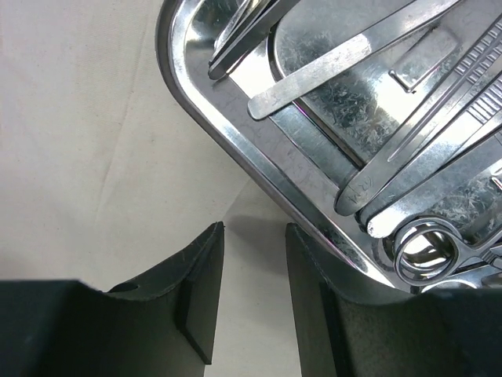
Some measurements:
Which direction, left or right, aligns the end effector with the scissors located at column 422, row 276?
=> Right.
